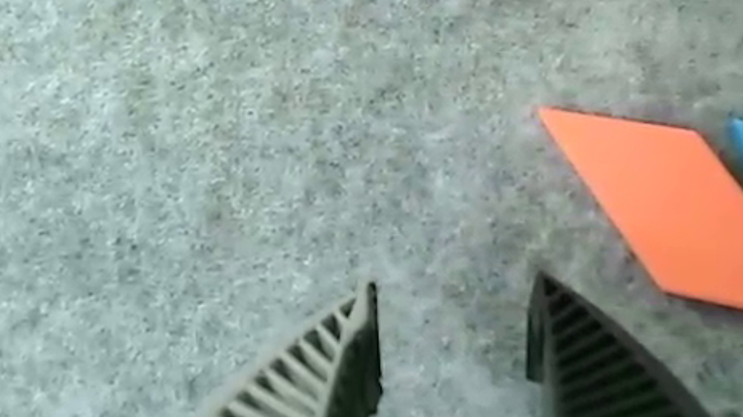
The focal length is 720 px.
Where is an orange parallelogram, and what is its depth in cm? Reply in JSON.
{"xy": [657, 180], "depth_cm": 15.0}
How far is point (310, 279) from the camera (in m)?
0.17
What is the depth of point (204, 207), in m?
0.17
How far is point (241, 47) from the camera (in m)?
0.18
